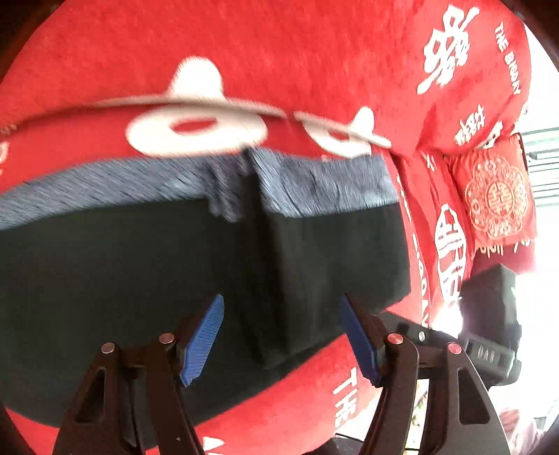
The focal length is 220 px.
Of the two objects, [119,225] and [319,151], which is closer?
[119,225]

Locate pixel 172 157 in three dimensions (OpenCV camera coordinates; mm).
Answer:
(-80, -59, 135)

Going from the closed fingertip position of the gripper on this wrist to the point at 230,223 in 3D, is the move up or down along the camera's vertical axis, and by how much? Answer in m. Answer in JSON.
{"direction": "up", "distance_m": 0.045}

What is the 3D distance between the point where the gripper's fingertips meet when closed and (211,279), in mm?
46

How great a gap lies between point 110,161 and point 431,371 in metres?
0.22

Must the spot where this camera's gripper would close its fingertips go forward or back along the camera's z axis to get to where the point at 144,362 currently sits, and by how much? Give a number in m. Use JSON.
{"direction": "back", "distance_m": 0.068}

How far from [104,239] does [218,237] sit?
79 mm

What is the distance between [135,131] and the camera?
0.13 metres

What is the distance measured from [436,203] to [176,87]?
0.53 metres

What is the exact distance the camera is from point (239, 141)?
0.17 m

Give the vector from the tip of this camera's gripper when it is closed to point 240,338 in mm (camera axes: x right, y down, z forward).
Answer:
(-28, 34, 6)

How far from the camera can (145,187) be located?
0.396 ft

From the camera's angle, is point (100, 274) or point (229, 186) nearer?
point (100, 274)

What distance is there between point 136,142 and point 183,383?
0.535 ft

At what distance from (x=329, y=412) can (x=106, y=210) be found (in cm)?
27.3

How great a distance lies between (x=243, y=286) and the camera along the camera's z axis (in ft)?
0.47

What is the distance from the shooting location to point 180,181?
5.29 inches

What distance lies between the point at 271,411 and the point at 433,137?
550mm

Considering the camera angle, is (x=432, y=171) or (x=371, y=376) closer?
(x=371, y=376)

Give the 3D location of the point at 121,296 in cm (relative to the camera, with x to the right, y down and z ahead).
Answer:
(-9.7, 3.5, 10.2)

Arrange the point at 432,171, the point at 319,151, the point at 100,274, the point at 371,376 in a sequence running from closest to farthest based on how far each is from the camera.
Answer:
1. the point at 371,376
2. the point at 100,274
3. the point at 319,151
4. the point at 432,171

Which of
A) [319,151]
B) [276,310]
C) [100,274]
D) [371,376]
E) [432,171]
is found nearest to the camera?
[371,376]

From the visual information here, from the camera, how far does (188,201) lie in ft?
0.44

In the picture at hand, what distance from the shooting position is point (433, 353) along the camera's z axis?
0.07 m

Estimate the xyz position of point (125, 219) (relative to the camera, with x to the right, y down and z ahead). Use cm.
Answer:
(-9.9, -1.2, 11.1)

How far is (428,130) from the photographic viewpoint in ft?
1.05

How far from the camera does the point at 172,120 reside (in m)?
0.14
